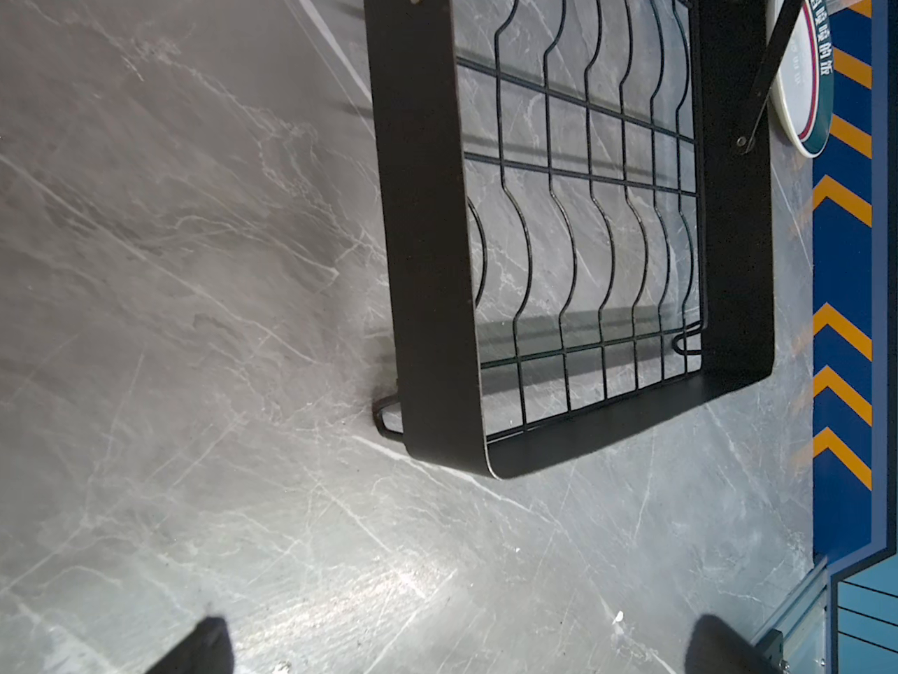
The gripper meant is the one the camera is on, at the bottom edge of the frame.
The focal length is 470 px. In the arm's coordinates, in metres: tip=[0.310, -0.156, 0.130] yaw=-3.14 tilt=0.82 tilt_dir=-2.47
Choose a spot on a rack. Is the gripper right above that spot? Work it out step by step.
Rack: pixel (571, 87)
Where the gripper would land: (276, 515)
Gap right in the image ≈ 0.176 m
Gap up in the image ≈ 0.219 m
Image right, in the arm's axes = (cos(yaw), sin(yaw)) = (cos(-3.14), sin(-3.14)) = (-1.000, -0.002)
Image up, in the arm's axes = (-sin(yaw), cos(yaw)) = (0.002, -1.000)
Move = gap right × image right + gap up × image up = 0.176 × (-1.000, -0.002) + 0.219 × (0.002, -1.000) = (-0.176, -0.219) m
Goal = tip + move = (0.310, -0.156) + (-0.176, -0.219) = (0.134, -0.375) m
Distance to move = √((-0.176)² + (-0.219)²) = 0.281 m
Lined up (within 0.02 m)? 0.281 ≥ 0.02, so no
